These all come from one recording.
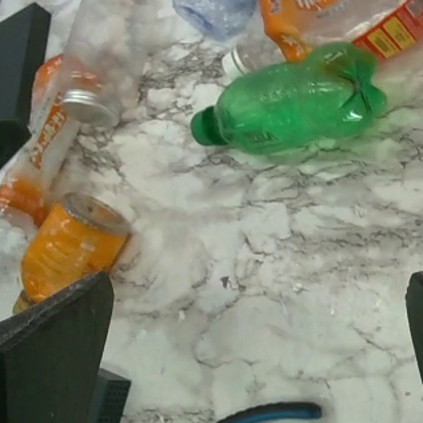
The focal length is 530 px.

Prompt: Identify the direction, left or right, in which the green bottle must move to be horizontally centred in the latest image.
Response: left

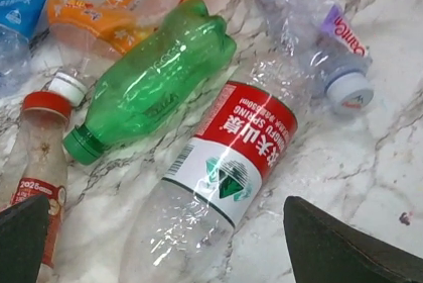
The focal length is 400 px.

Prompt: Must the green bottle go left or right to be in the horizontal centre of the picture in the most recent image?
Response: right

